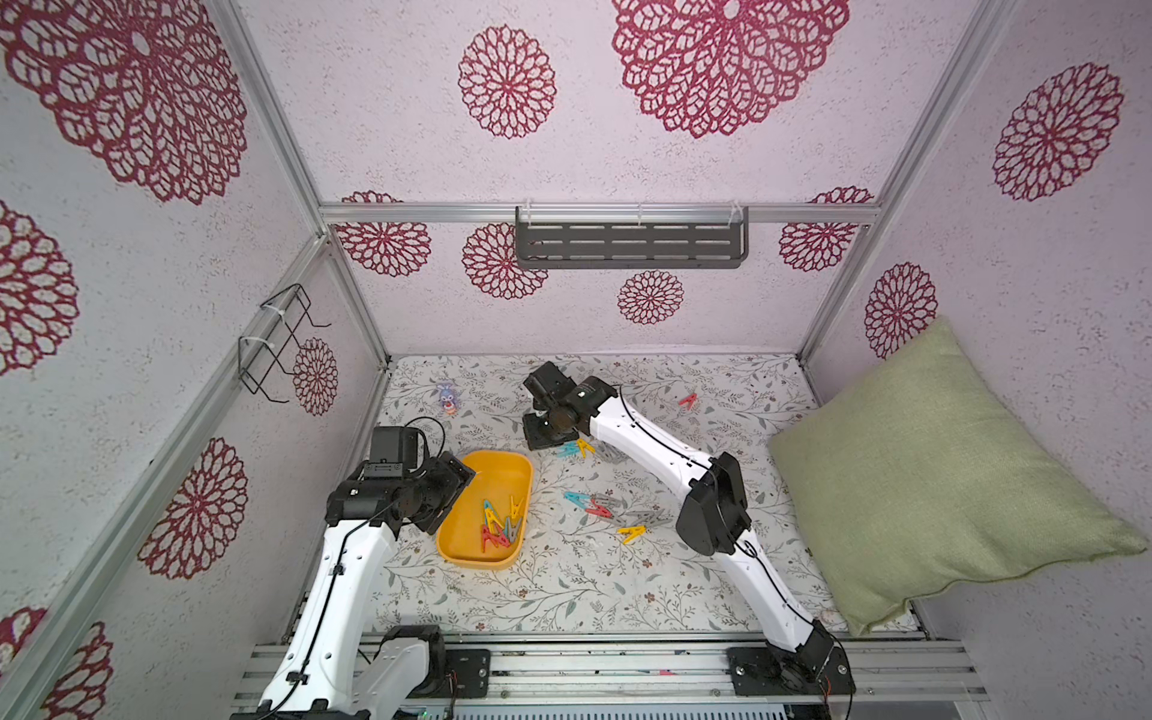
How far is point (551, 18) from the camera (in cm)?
71.4
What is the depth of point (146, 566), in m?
0.587
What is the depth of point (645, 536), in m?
0.916
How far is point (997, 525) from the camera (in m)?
0.615
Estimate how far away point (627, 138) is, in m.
0.859
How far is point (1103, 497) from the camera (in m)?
0.579
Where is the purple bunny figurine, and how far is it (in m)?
(447, 399), 1.099 m
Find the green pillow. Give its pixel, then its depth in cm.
(918, 470), 70.7 cm
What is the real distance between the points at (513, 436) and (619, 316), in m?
0.433
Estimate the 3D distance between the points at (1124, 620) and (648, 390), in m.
0.843
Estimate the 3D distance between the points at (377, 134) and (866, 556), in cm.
115.8
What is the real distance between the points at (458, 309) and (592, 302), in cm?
35.0
